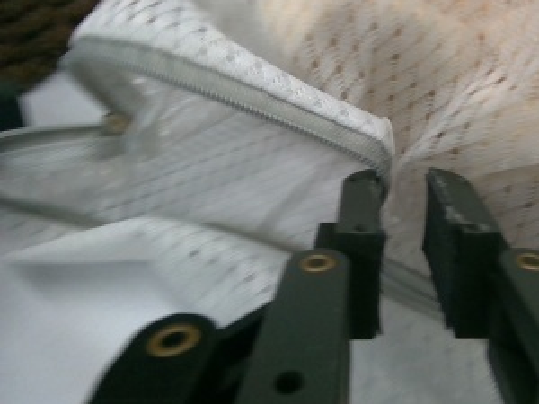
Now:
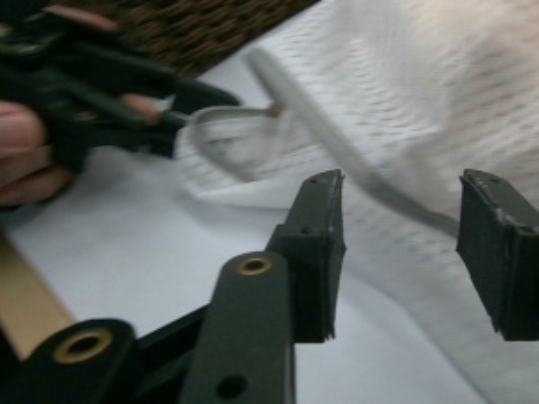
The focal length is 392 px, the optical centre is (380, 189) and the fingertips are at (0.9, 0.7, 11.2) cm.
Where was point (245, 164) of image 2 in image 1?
[77, 204]
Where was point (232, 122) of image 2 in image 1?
[46, 150]
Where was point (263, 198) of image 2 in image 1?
[113, 247]
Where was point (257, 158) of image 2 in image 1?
[94, 195]
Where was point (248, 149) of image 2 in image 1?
[75, 186]
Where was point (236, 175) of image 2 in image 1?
[66, 220]
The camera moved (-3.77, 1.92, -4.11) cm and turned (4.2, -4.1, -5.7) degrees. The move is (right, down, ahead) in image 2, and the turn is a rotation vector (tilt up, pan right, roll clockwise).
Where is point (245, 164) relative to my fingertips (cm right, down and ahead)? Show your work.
In image 1: (77, 204)
Lens distortion: small
Without the rotation = (77, 204) rotated by (-4.2, 4.1, 5.7) degrees = (117, 204)
Disparity in x = 117 - 245 = -128 px
Pixels from centre = 117 - 380 = -263 px
Depth = (focal length * move right - pixels from centre * move ahead) / disparity = (392 * (-3.77) - (-263) * (-4.11)) / (-128) = (-1477.84 - 1080.93) / (-128) = -2558.77 / (-128) = 20.0 cm
Right of the camera = (x - centre x) * depth / focal length = (245 - 380) * 20.0 / 392 = -6.9 cm
Down from the camera = (y - centre y) * depth / focal length = (164 - 189) * 20.0 / 392 = -1.3 cm
From the fingertips = (right, down, depth) - fingertips = (-6.9, -1.3, 20.0) - (0.9, 0.7, 11.2) = (-7.8, -2.0, 8.8) cm
If I closed now, would that point be between the fingertips? no
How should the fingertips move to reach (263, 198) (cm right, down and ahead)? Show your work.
In image 1: (113, 247)
Lens distortion: small
Without the rotation = (113, 247) rotated by (-4.2, 4.1, 5.7) degrees = (144, 249)
Disparity in x = 144 - 263 = -119 px
Pixels from centre = 144 - 380 = -236 px
Depth = (focal length * move right - pixels from centre * move ahead) / disparity = (392 * (-3.77) - (-236) * (-4.11)) / (-119) = (-1477.84 - 969.96) / (-119) = -2447.8 / (-119) = 20.6 cm
Right of the camera = (x - centre x) * depth / focal length = (263 - 380) * 20.6 / 392 = -6.1 cm
Down from the camera = (y - centre y) * depth / focal length = (198 - 189) * 20.6 / 392 = 0.5 cm
From the fingertips = (right, down, depth) - fingertips = (-6.1, 0.5, 20.6) - (0.9, 0.7, 11.2) = (-7.0, -0.2, 9.4) cm
If I closed now, would that point be between the fingertips? no
